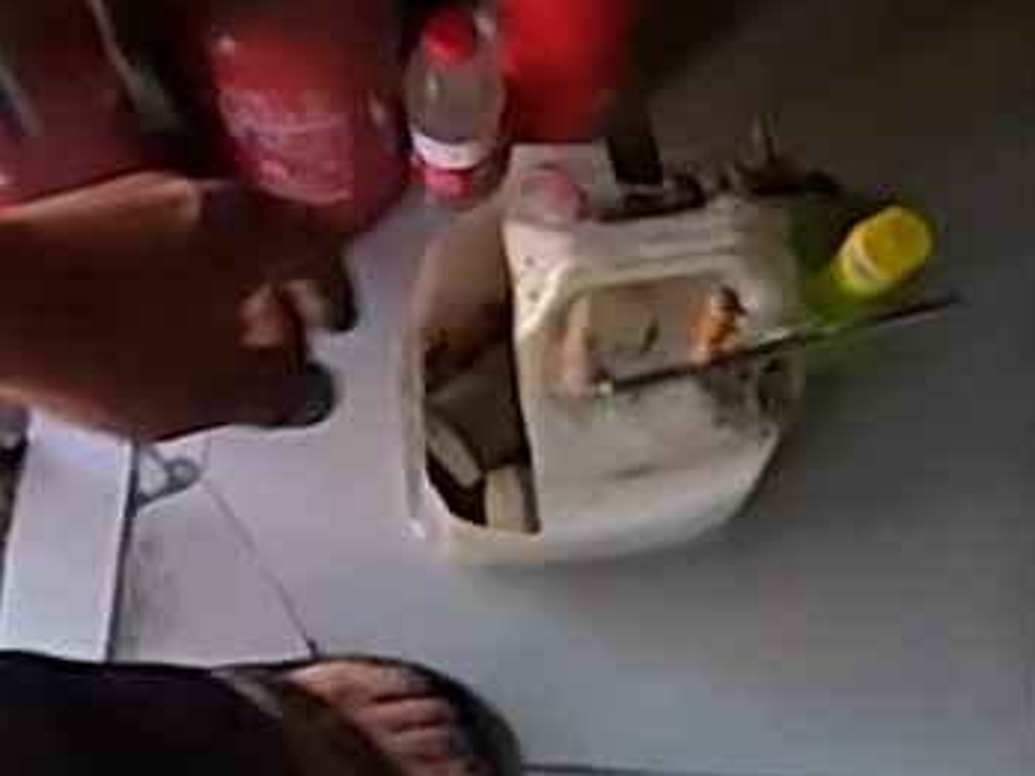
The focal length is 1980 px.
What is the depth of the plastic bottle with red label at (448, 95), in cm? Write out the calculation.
Endpoints: (454, 7), (454, 207)
Actual size ≈ 12.3 cm
Size in the image = 207 - 7 = 200 px
Depth = focal length · actual size / size in the image = 1980 · 12.3 / 200 = 121.8 cm
